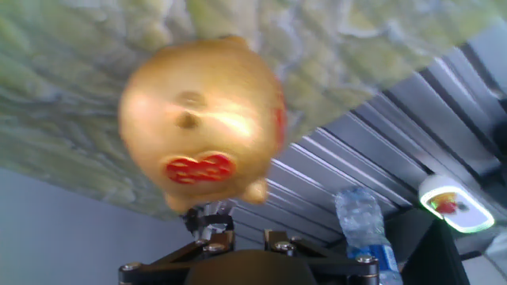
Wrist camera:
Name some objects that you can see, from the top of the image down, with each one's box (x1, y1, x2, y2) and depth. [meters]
white device: [419, 175, 494, 233], 0.489 m
clear plastic bottle: [335, 188, 402, 285], 0.498 m

